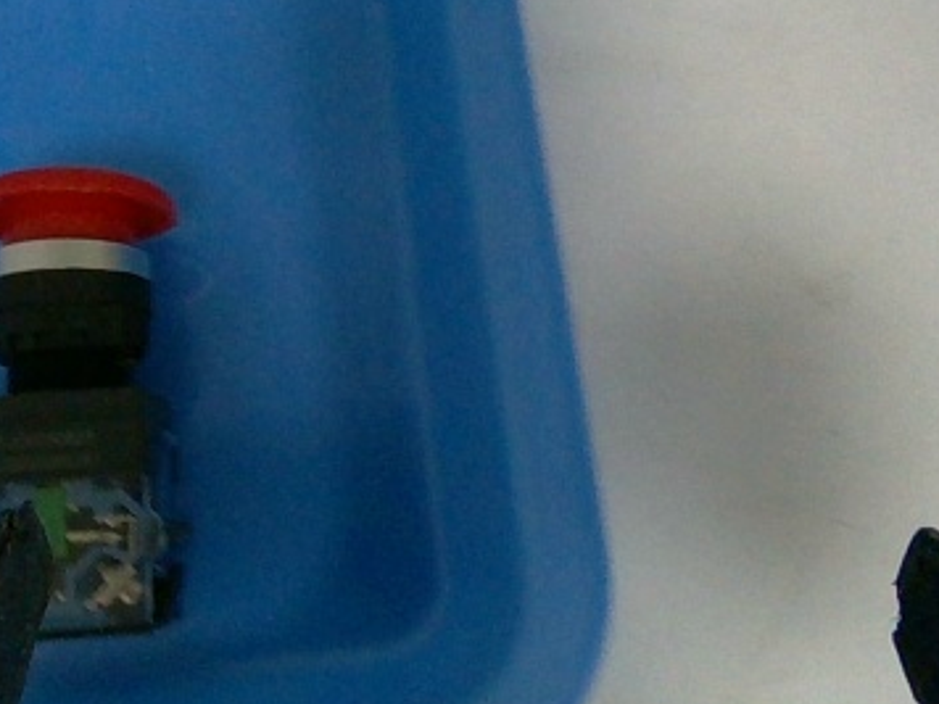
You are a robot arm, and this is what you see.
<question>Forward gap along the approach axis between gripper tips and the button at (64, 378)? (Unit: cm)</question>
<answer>6.6 centimeters.</answer>
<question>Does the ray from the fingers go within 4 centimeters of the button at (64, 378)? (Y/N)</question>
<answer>N</answer>
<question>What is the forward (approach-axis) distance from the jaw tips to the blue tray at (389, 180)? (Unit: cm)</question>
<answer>12.0 centimeters more.</answer>
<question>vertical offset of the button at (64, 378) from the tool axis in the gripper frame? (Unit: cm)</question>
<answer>Go 2.8 centimeters down.</answer>
